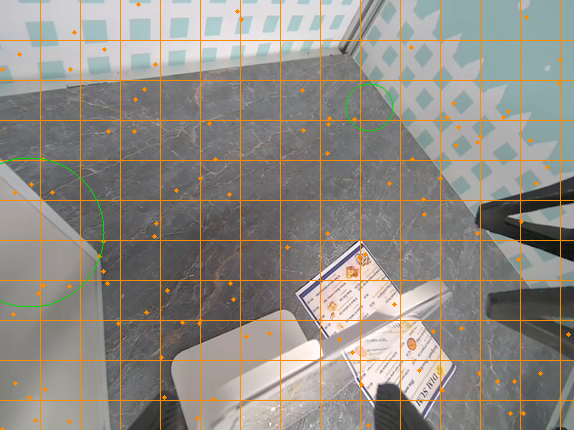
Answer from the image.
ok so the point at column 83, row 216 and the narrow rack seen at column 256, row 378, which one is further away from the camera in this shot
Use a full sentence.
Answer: Depth comparison of the point at column 83, row 216 and the narrow rack seen at column 256, row 378: the farther is the point at column 83, row 216.
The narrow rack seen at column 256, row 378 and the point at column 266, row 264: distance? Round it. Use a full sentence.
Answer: In the real scene, the narrow rack seen at column 256, row 378 and the point at column 266, row 264 are separated by 27 cm, point to point.
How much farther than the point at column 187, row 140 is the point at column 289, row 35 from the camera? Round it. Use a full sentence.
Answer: Along the viewing axis, the point at column 289, row 35 lies beyond the point at column 187, row 140 by 20 cm.
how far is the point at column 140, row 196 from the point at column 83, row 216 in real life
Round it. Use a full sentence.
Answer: From the point at column 83, row 216 to the point at column 140, row 196 it is 6 cm.
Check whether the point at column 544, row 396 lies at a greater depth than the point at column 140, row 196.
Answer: Yes
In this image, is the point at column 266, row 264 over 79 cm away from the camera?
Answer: No
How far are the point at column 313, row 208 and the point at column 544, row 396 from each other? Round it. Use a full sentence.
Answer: Taking depth into account, the point at column 313, row 208 and the point at column 544, row 396 are 44 cm apart.
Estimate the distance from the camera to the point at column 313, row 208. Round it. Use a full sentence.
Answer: The distance from the camera to the point at column 313, row 208 comes out to 48 cm.
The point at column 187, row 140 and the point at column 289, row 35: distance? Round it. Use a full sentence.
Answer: The point at column 187, row 140 and the point at column 289, row 35 sit about 34 cm from each other.
